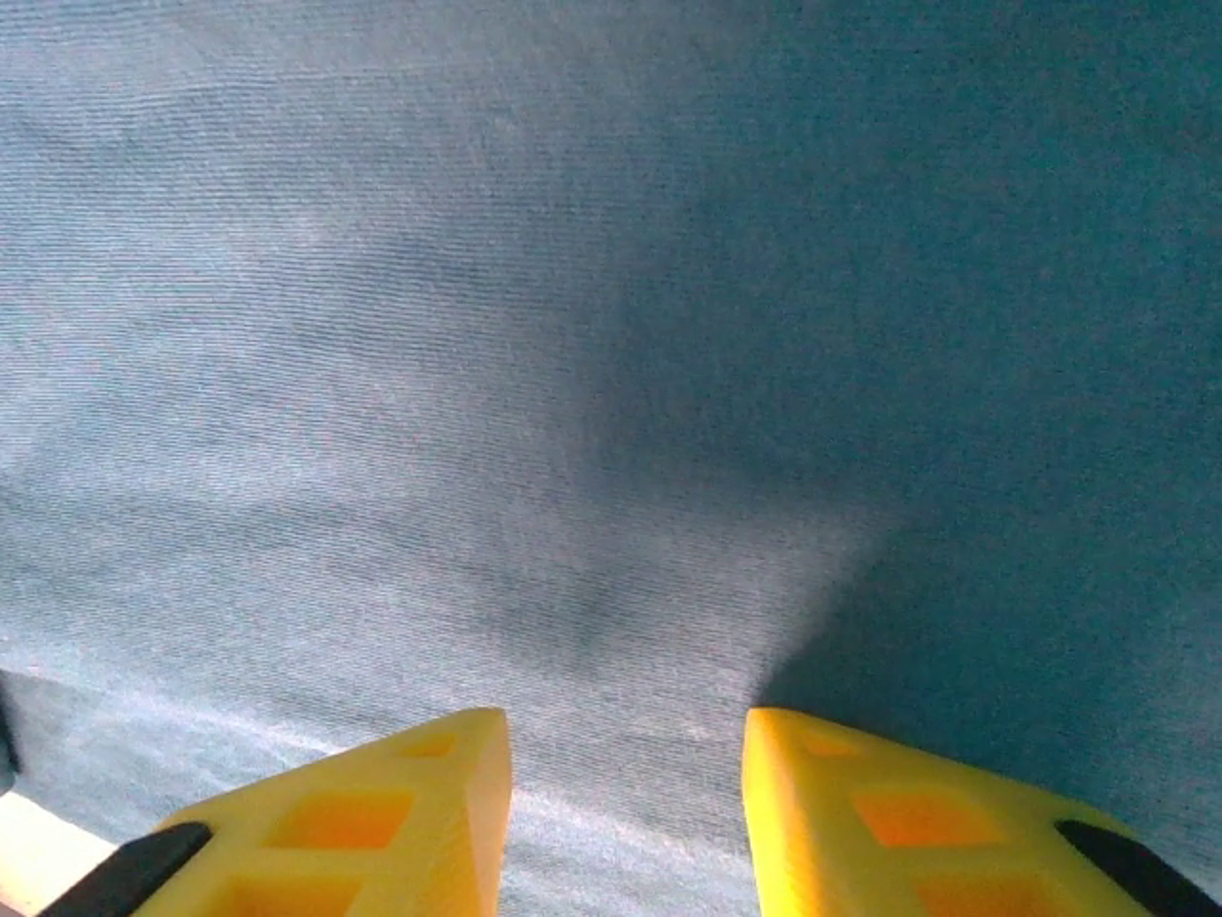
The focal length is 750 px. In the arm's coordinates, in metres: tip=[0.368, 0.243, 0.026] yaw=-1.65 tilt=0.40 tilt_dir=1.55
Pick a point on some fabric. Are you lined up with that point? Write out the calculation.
Fabric: at (625, 373)
Going straight down, the gripper lands at: (656, 682)
Offset right in the picture ≈ -0.004 m
Offset up in the picture ≈ 0.045 m
Picture right, in the arm's axes = (cos(yaw), sin(yaw)) = (cos(-1.65), sin(-1.65)) = (-0.079, -0.997)
Picture up, in the arm's axes = (-sin(yaw), cos(yaw)) = (0.997, -0.079)
Move = offset right × picture right + offset up × picture up = -0.004 × (-0.079, -0.997) + 0.045 × (0.997, -0.079) = (0.045, 0.000) m
Target = tip + move = (0.368, 0.243) + (0.045, 0.000) = (0.413, 0.243) m
Length of the move = √(0.045² + 0.000²) = 0.045 m
Lined up (within 0.02 m)? 0.045 ≥ 0.02, so no
